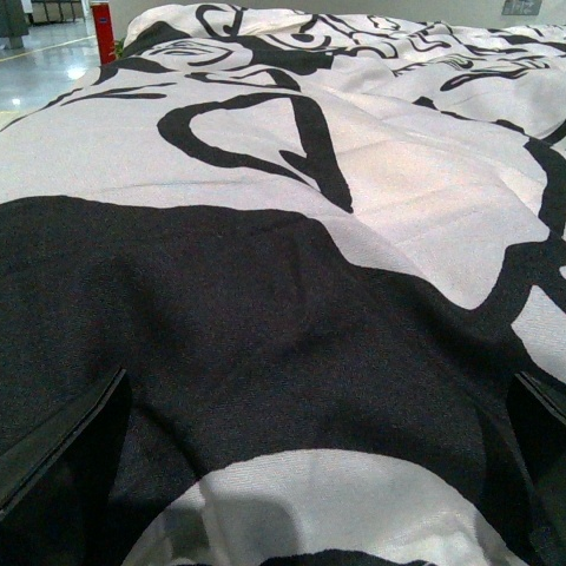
How far forward, along the gripper's axis, is the black-and-white duvet near (369, 177) from the tips of the jaws? Give it in inches. Just the number. Answer: 4.8
Is the pointing axis of your fingers within 0.7 inches of the black-and-white duvet near (369, 177)? True or false? Answer: false
